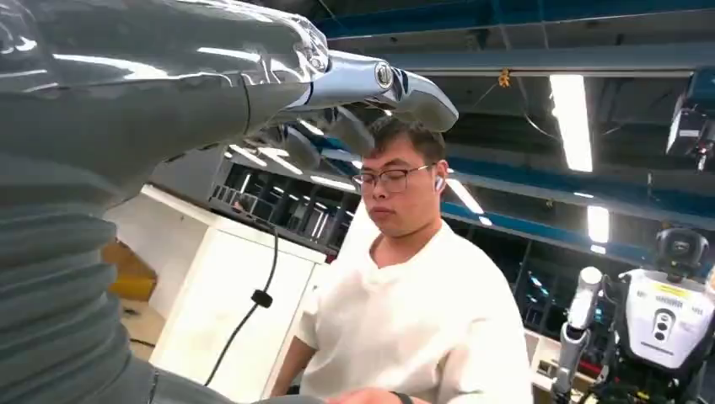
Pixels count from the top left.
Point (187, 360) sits 17.9 inches from the camera.
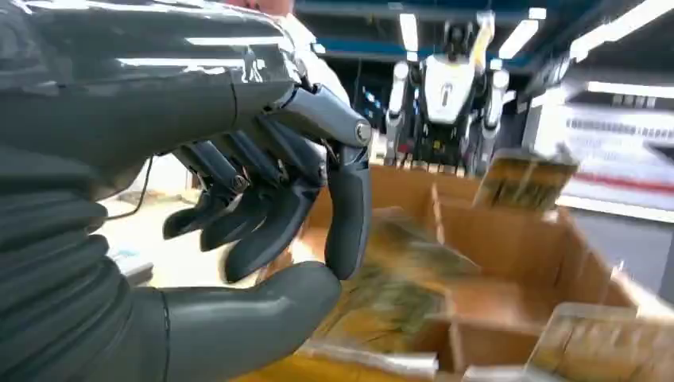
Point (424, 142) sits 83.4 inches from the camera.
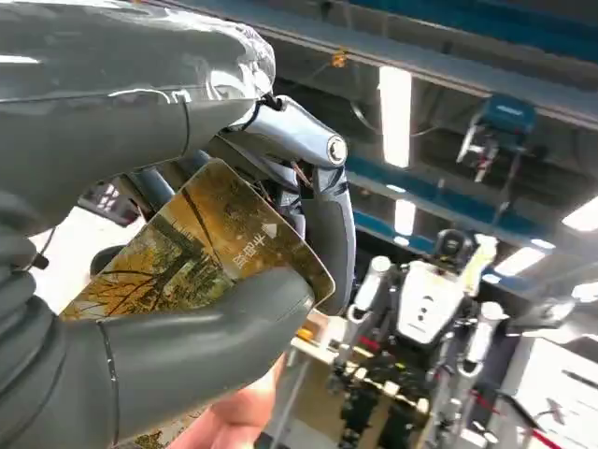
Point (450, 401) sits 71.8 inches from the camera.
